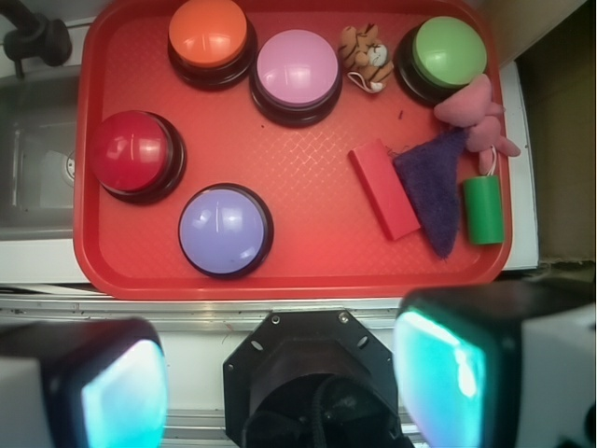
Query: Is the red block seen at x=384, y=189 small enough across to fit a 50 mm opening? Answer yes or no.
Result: yes
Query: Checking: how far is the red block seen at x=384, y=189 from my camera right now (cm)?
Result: 27.4 cm
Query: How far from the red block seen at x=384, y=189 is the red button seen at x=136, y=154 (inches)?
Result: 8.5 in
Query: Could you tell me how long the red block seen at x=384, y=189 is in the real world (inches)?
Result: 3.5 in
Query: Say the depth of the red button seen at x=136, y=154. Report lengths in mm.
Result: 255 mm
